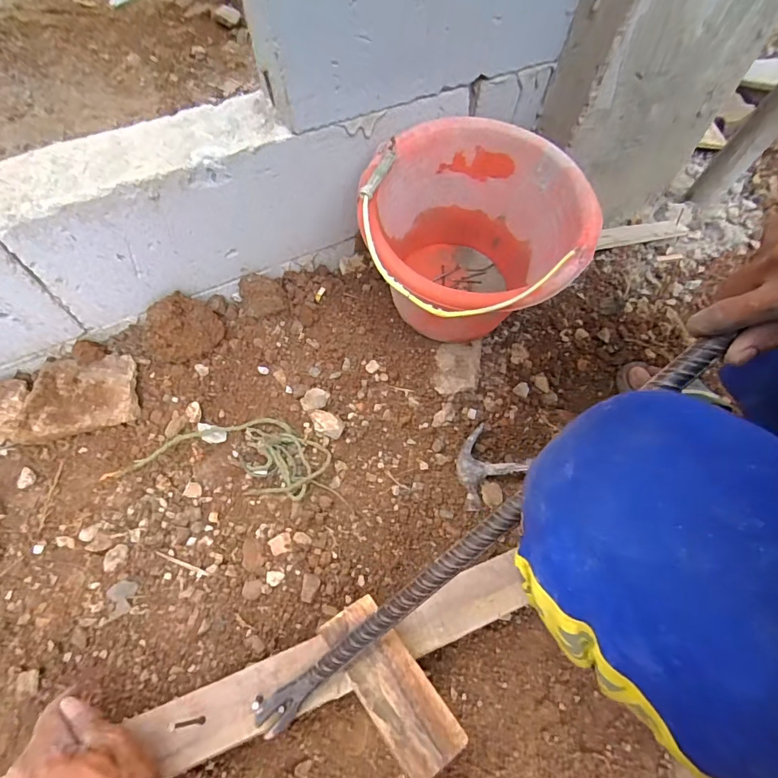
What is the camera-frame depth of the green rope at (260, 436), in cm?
59.1
